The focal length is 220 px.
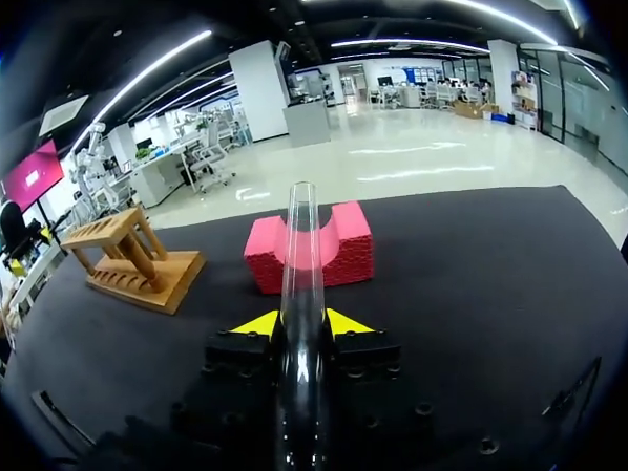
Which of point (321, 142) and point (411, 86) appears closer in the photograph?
point (321, 142)

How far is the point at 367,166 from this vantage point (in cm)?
240.9

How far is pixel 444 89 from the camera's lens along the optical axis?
13.907ft

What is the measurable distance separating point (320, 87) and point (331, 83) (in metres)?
0.386

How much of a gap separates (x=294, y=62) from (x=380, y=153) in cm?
437.0

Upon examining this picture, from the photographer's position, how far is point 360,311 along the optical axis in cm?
12.9

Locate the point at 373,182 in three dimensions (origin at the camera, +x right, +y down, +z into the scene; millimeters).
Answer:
(582, -523, 2080)

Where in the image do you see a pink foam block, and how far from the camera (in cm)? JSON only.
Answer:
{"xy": [349, 244], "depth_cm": 13.1}

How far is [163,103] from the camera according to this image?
453.8cm

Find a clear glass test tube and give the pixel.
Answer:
(302, 251)

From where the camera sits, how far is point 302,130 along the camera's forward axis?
338.1 cm

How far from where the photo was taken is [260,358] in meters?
0.066

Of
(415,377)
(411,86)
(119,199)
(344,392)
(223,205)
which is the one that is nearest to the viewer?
(344,392)

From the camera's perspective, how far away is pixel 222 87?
4648mm

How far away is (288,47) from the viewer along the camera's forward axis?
3903 millimetres

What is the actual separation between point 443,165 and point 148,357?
9.052ft

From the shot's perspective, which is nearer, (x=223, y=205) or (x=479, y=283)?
(x=479, y=283)

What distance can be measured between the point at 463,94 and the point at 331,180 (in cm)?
519.9

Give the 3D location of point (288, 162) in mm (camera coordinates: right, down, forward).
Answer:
(-367, -1058, 3061)
